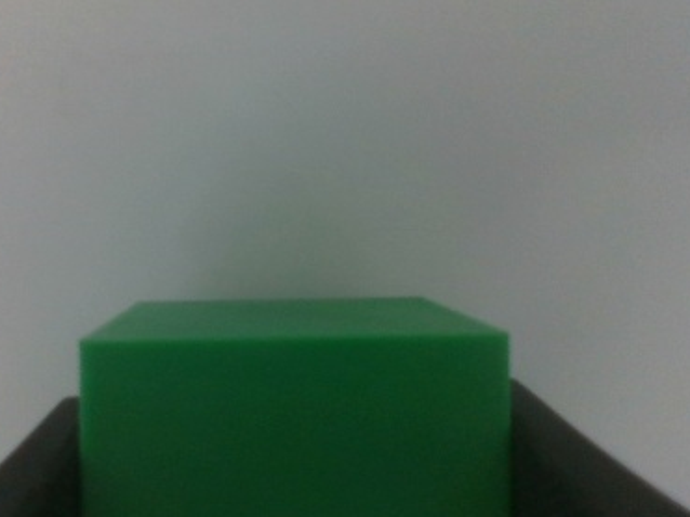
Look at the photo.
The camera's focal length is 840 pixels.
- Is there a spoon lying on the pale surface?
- No, there is no spoon on the pale surface.
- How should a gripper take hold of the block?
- Grip it squarely by two opposite sides.
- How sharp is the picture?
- Soft and somewhat blurry.
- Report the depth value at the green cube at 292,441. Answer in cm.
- 10.3cm
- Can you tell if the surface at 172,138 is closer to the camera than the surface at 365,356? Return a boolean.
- false
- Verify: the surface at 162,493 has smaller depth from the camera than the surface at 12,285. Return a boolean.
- true
